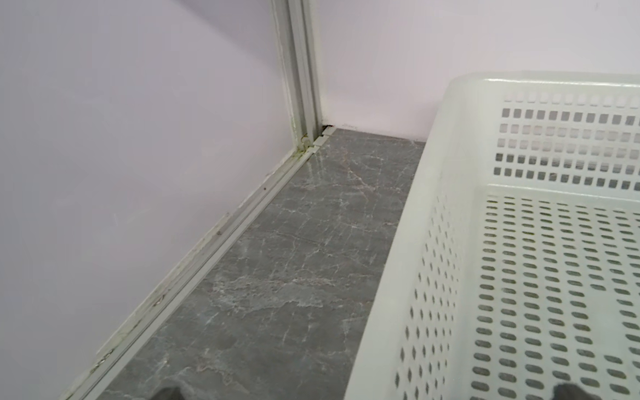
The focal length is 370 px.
Query: What distance is pixel x=146, y=316 from the camera at?
Result: 35.2 centimetres
Query: Camera distance of pixel x=423, y=332?
Result: 18.6 centimetres
Query: What's the range from the camera to pixel x=87, y=82?
Result: 28.6 centimetres
Query: Please report the distance between the lens and pixel x=62, y=34.
Result: 26.7 centimetres
